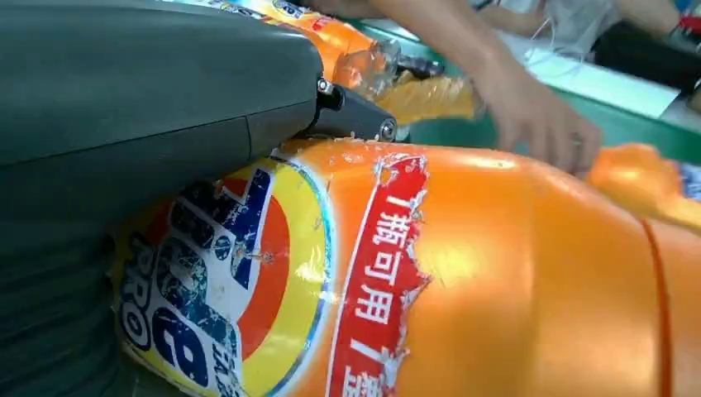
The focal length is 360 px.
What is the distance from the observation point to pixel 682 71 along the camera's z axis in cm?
76.1
